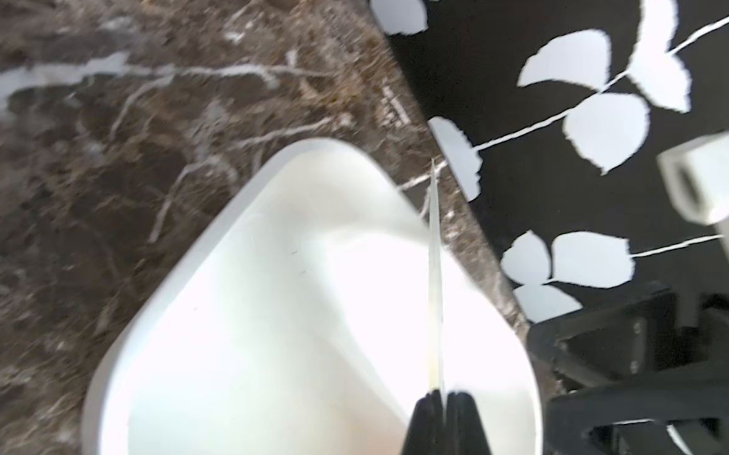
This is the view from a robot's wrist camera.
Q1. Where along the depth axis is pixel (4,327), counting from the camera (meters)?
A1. It's roughly 0.177m from the lens.

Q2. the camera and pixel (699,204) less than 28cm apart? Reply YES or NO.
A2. YES

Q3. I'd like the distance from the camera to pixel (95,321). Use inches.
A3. Looks like 7.7in.

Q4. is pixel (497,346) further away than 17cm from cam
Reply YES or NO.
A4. YES

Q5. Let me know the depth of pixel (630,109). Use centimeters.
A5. Maybe 36.0cm.

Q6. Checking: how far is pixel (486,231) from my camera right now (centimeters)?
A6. Estimated at 51.6cm.

